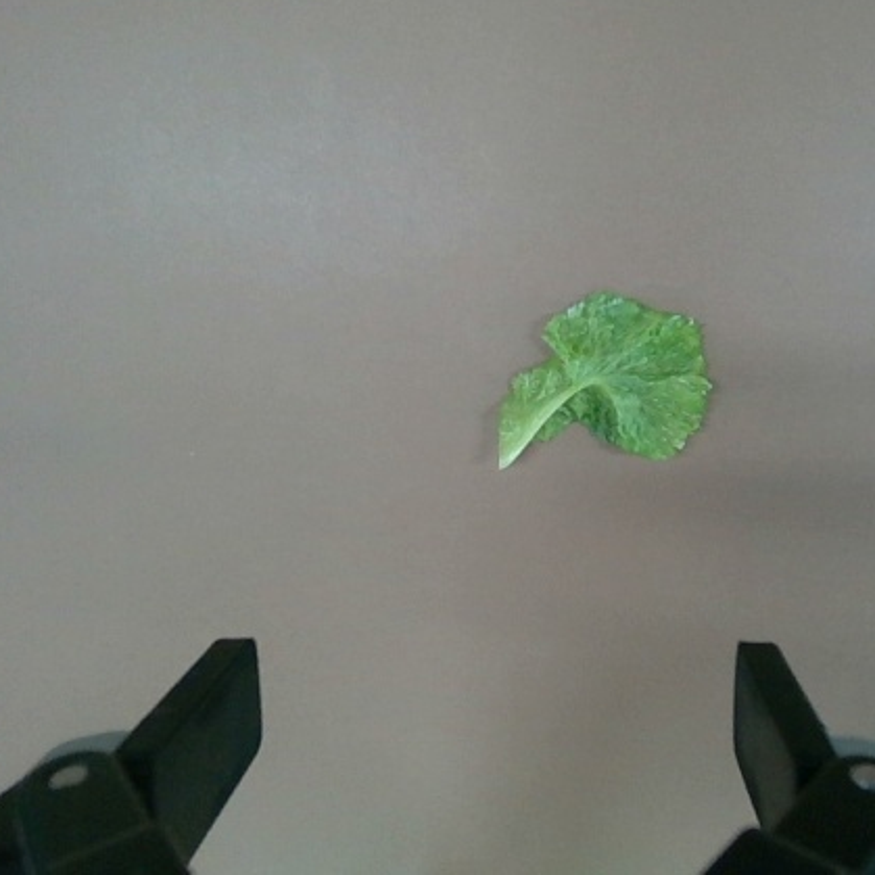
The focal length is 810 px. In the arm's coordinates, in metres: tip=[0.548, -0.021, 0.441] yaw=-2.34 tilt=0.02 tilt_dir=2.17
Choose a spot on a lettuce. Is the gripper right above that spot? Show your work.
Lettuce: at (621, 374)
Spot straight below the gripper: (536, 404)
Gap right in the image ≈ 0.062 m
Gap up in the image ≈ 0.021 m
Image right, in the arm's axes = (cos(yaw), sin(yaw)) = (cos(-2.34), sin(-2.34)) = (-0.696, -0.718)
Image up, in the arm's axes = (-sin(yaw), cos(yaw)) = (0.718, -0.696)
Move = gap right × image right + gap up × image up = 0.062 × (-0.696, -0.718) + 0.021 × (0.718, -0.696) = (-0.028, -0.059) m
Goal = tip + move = (0.548, -0.021) + (-0.028, -0.059) = (0.520, -0.080) m
Length of the move = √((-0.028)² + (-0.059)²) = 0.065 m
Lined up (within 0.02 m)? 0.065 ≥ 0.02, so no
